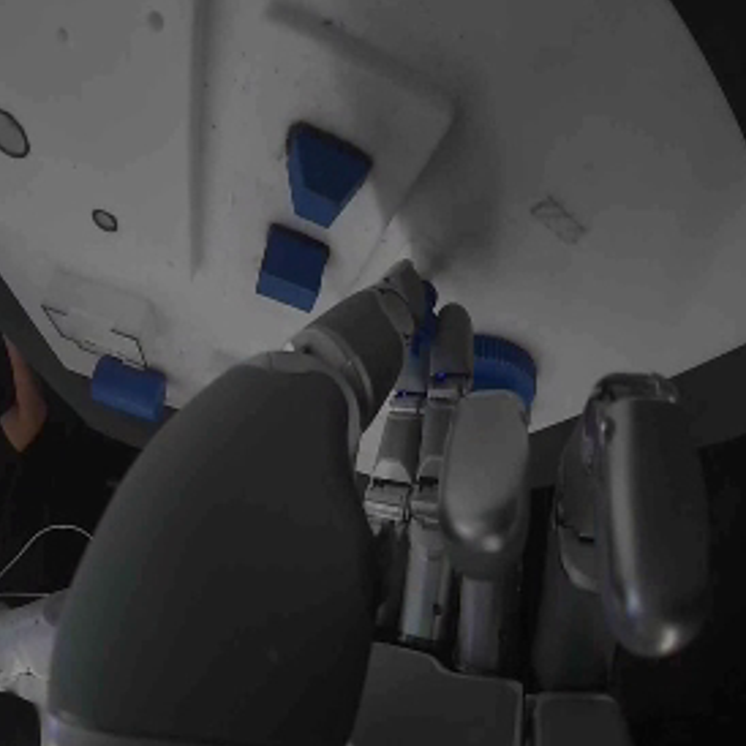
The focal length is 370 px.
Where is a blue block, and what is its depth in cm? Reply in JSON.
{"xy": [328, 170], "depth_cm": 8.9}
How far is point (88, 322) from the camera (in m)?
0.20
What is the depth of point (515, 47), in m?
0.07
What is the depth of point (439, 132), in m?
0.08
